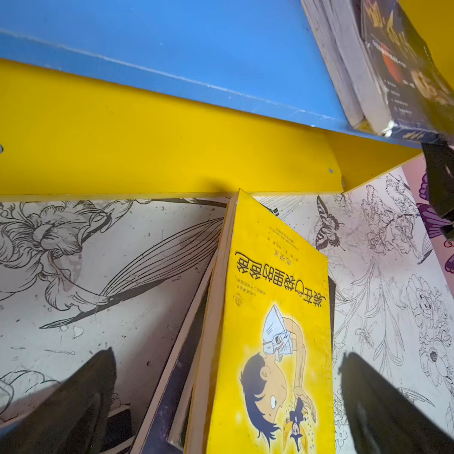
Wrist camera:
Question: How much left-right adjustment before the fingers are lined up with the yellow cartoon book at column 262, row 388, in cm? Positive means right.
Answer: 2.6

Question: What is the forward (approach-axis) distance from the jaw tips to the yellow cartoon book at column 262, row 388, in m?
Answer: 0.049

